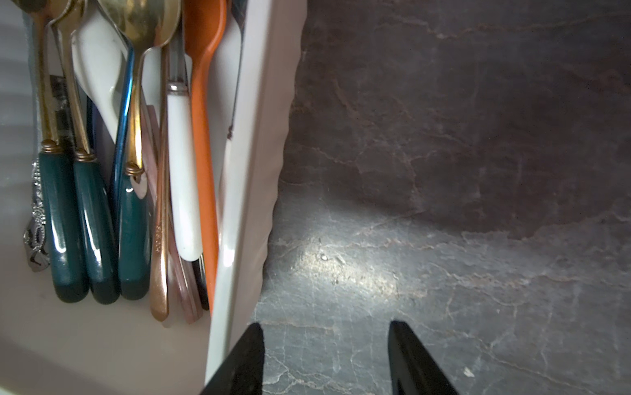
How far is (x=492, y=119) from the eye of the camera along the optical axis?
0.379 ft

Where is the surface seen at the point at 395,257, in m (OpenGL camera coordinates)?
(0.042, -0.028, -0.141)

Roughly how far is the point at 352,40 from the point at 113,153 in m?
0.140

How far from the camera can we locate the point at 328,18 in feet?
0.399

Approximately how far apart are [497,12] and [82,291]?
0.249 m

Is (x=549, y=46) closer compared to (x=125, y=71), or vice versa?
(x=549, y=46)

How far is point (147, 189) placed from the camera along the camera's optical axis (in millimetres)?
151

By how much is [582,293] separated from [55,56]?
0.909 feet

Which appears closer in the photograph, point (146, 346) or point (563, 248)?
point (563, 248)

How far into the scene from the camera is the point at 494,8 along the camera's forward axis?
0.346ft

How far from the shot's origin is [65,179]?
150 mm

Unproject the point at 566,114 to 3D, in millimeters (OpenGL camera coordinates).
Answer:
(105, 32, -108)

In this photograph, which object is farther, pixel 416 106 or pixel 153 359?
pixel 153 359

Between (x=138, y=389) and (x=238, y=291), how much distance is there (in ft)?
0.300

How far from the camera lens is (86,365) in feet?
0.470

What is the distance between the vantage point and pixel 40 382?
0.440 feet

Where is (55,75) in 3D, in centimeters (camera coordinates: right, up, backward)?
(-13.2, 5.8, -14.2)

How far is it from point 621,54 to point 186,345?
23.4 cm

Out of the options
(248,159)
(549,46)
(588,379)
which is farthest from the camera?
(588,379)

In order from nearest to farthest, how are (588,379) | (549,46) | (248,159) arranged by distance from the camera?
(248,159)
(549,46)
(588,379)

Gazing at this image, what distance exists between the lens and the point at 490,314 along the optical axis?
136 millimetres

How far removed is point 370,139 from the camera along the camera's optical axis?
13.0cm

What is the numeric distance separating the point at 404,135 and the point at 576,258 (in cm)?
9.4
